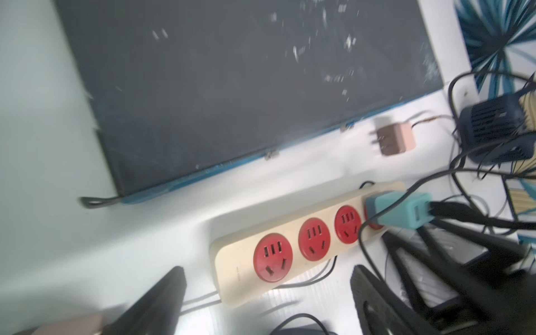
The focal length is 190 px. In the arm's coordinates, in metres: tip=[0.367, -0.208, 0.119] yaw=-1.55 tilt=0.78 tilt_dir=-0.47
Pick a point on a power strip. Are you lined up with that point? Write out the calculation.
Power strip: pixel (229, 261)
Spot straight below the gripper: (234, 248)
Gap right in the image ~ -0.003 m
Gap up in the image ~ -0.009 m
Image right, in the arm's axes = (cos(yaw), sin(yaw)) = (cos(-1.55), sin(-1.55)) = (0.021, -1.000)
Image up, in the arm's axes = (-sin(yaw), cos(yaw)) = (1.000, 0.021)
Move = gap right * image right + gap up * image up = -0.003 * (0.021, -1.000) + (-0.009) * (1.000, 0.021) = (-0.009, 0.003) m
Target = tip + move = (0.367, -0.208) + (-0.009, 0.003) = (0.358, -0.205) m
Distance to move = sqrt((-0.009)**2 + 0.003**2) = 0.009 m
Lined up (within 0.02 m)? 0.009 < 0.02, so yes
